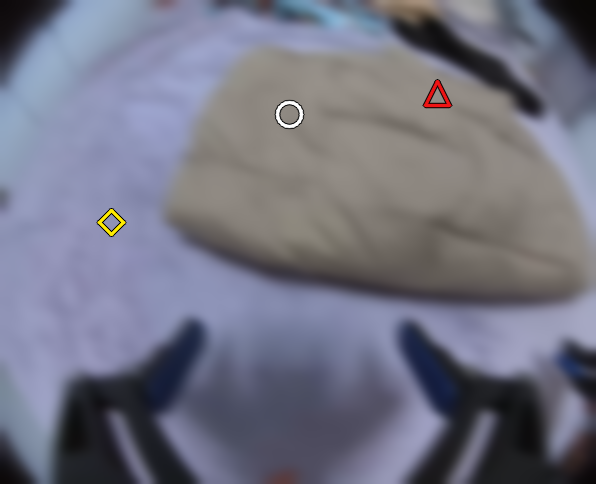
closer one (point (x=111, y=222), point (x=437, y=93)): Point (x=437, y=93).
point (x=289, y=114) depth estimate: 153 mm.
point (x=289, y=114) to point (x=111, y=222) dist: 200 mm.
